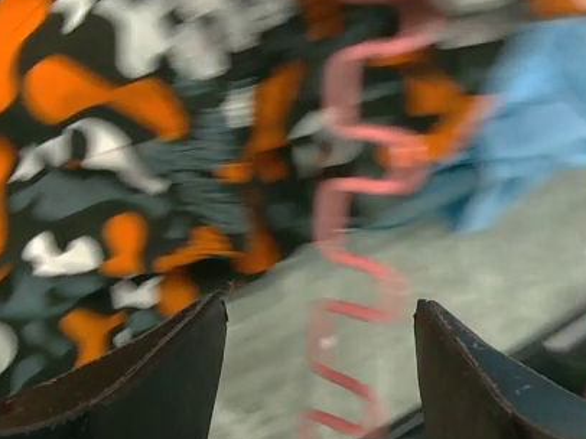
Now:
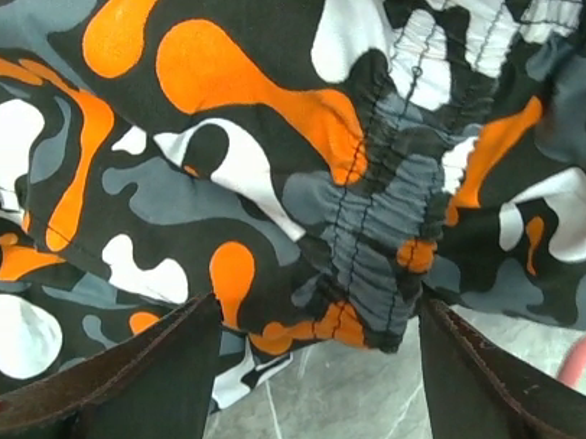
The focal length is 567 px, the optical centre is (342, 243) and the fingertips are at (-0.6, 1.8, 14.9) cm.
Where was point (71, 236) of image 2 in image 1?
out of view
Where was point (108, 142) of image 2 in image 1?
[8, 173]
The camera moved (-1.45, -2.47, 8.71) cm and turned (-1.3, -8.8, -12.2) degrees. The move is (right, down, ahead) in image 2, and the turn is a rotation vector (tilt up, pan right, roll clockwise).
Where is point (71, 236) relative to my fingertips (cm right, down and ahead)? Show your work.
Same point in image 1: out of view, so can't triangulate
Depth by eye ≈ 18.7 cm
Right of the camera = (x − centre x) × depth ÷ focal length = (71 − 342) × 18.7 ÷ 567 = -8.9 cm
Down from the camera = (y − centre y) × depth ÷ focal length = (236 − 243) × 18.7 ÷ 567 = -0.2 cm
Offset = (right, down, depth) − fingertips = (-8.9, -0.2, 18.7) − (-0.6, 1.8, 14.9) = (-8.3, -2.0, 3.8) cm
Is that point where the fingertips would close? no
